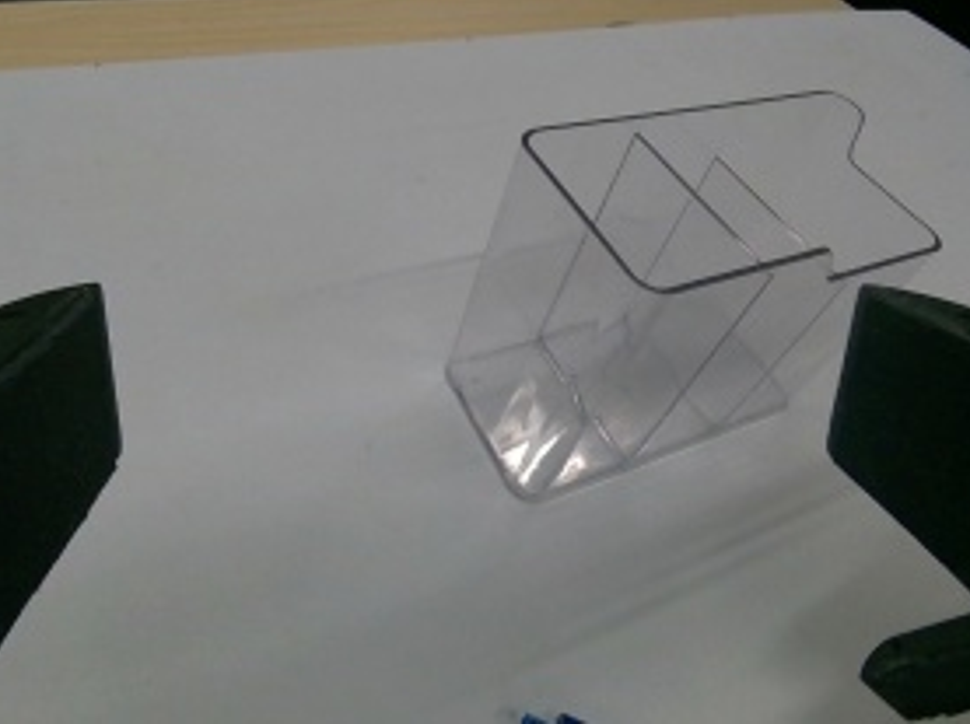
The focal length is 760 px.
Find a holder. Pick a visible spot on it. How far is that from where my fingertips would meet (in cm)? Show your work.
Where the fingertips would meet: pixel (492, 318), depth ≈ 11.2 cm
Holder: pixel (663, 306), depth ≈ 17.3 cm
Ahead = object depth - fingertip depth = 17.3 - 11.2 = 6.1 cm
Right of the fingertips ≈ 4.4 cm
Down from the fingertips ≈ -0.2 cm
Total distance = √(ahead² + right² + down²) = √(6.1² + 4.4² + (-0.2)²) = 7.5 cm
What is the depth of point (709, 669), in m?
0.219
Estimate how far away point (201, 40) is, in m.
0.415
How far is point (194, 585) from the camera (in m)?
0.208
